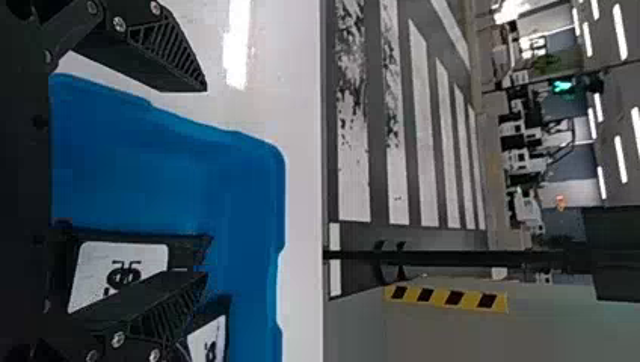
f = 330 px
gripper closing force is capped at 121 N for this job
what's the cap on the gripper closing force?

it's capped at 121 N.

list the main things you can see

gripper fingers, blue tray, black and white items, striped floor, yellow and black strip, ceiling lights

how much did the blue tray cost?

can't tell from a photo

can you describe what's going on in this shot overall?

the view is turned sideways, with black gripper fingers over a blue tray or bin on a white surface. a couple of black and white items sit in the tray near the gripper. behind it there's a big indoor space with white stripes on a dark floor, like a crosswalk, and bright strip lights.

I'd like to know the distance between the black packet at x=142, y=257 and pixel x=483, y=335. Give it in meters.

Approximately 2.17 m

